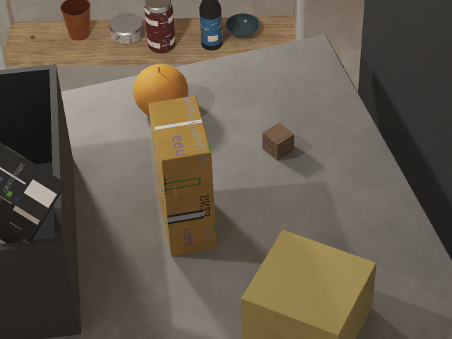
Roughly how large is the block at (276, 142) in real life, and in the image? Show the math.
Physical span ≈ 4.7 cm
Edge pixels: (264, 150), (292, 132)
Span in pixels = sqrt((292 - 264)^2 + (150 - 132)^2) = 33 px
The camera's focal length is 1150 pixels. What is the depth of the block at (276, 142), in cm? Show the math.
Depth = focal length * physical span / span in pixels = 1150 * 4.7 / 33 = 163.8 cm
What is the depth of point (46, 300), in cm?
133.1
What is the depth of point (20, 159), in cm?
124.6
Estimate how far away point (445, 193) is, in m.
1.60
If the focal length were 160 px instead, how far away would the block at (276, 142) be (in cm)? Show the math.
Depth = focal length * physical span / span in pixels = 160 * 4.7 / 33 = 22.8 cm
